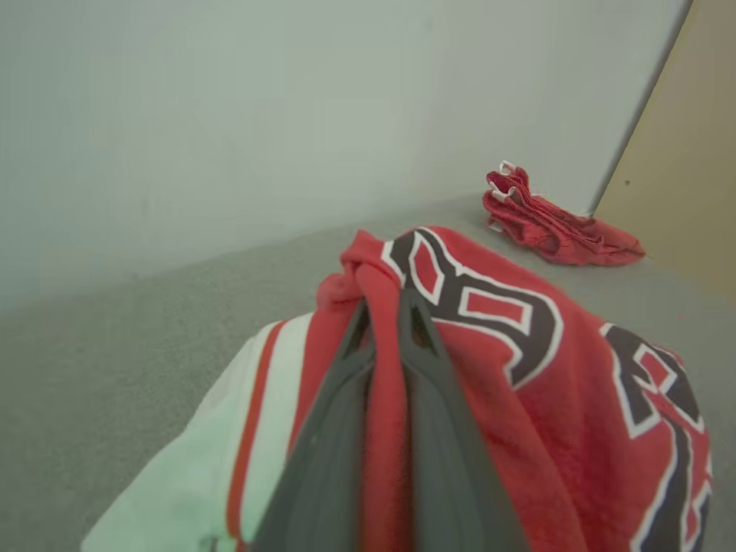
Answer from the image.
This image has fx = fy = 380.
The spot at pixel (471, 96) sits 625 mm from the camera.
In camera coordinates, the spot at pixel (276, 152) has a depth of 464 mm.
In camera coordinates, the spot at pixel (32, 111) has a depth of 312 mm.
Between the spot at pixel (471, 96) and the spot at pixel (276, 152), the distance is 360 mm.
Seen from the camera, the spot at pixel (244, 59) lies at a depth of 394 mm.
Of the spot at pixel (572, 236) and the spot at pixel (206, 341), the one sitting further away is the spot at pixel (572, 236).
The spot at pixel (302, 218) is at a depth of 536 mm.
